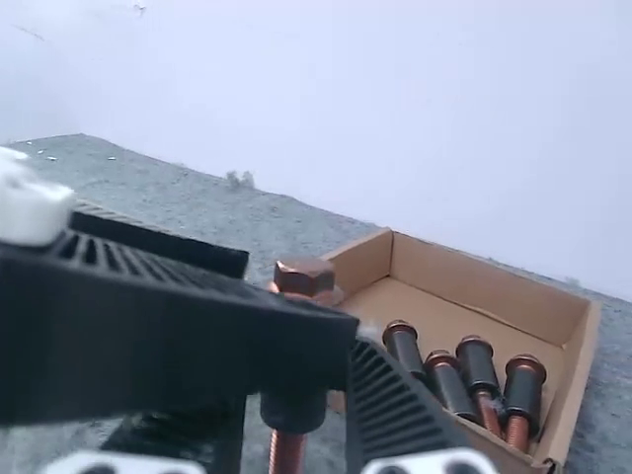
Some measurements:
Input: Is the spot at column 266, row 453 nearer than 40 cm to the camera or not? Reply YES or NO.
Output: YES
